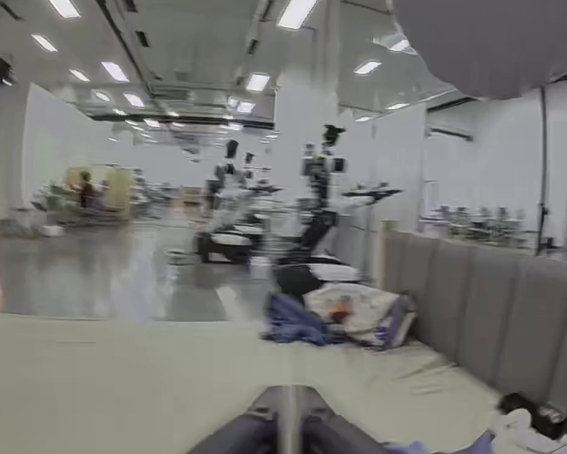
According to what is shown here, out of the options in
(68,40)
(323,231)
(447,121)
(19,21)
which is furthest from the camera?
(447,121)

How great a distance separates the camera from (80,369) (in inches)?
29.57

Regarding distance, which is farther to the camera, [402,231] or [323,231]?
[323,231]

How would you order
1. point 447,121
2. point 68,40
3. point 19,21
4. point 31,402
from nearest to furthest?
point 31,402 → point 19,21 → point 68,40 → point 447,121

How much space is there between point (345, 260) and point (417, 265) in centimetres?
331.8

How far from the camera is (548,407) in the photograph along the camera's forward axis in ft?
1.770

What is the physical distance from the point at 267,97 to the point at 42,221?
17.881ft

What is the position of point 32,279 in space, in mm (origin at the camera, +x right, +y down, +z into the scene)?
(-2603, 513, 2975)

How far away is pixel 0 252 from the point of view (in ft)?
13.017

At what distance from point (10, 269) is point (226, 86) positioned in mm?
6151

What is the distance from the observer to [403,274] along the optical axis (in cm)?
116.9

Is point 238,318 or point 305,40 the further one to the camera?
point 305,40

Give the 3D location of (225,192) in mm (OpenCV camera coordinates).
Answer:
(-732, -431, 4309)

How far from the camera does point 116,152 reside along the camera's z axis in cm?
713.4

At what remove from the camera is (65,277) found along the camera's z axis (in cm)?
318.0

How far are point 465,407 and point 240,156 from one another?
179.44 inches

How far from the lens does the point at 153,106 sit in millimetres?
7794

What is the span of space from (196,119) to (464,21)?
7.242 metres

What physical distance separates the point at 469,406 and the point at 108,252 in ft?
15.872

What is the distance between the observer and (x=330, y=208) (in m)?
2.806

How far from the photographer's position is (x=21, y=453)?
0.412 meters

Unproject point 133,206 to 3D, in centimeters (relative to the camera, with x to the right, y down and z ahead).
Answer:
(-317.8, -45.8, 696.6)

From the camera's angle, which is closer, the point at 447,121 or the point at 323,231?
the point at 323,231
